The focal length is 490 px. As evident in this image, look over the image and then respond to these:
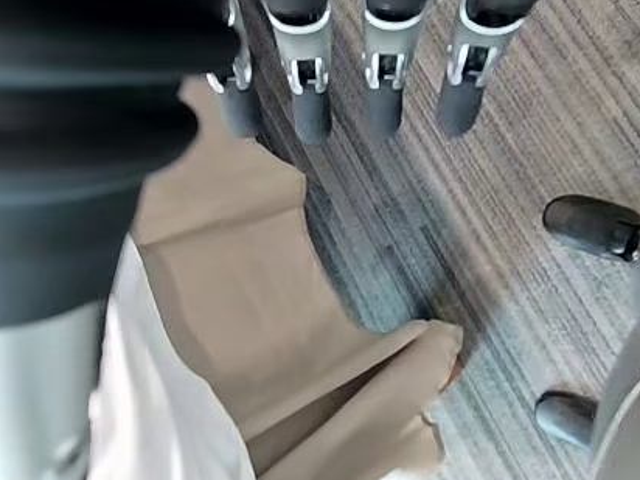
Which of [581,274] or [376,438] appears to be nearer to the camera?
[376,438]

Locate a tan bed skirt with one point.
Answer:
(297, 334)

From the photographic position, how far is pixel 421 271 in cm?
70.2

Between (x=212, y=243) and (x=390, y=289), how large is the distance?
0.343m

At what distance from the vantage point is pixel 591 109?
583 mm

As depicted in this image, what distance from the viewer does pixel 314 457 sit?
1.461ft

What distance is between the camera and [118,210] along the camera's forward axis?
0.065m

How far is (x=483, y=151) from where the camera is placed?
64.1 centimetres

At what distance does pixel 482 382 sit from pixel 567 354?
0.118m

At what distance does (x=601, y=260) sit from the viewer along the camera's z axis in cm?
60.0

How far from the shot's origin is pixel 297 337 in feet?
1.633

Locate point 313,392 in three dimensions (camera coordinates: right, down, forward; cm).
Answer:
(-0.7, 14.3, 46.9)

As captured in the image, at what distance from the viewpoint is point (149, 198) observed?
432 mm

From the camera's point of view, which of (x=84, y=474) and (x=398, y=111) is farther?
(x=398, y=111)

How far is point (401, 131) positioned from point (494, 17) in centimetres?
58.2

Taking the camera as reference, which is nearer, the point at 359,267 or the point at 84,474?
the point at 84,474

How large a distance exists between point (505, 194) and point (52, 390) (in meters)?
0.635

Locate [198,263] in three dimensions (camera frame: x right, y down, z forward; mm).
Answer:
(-111, 21, 446)
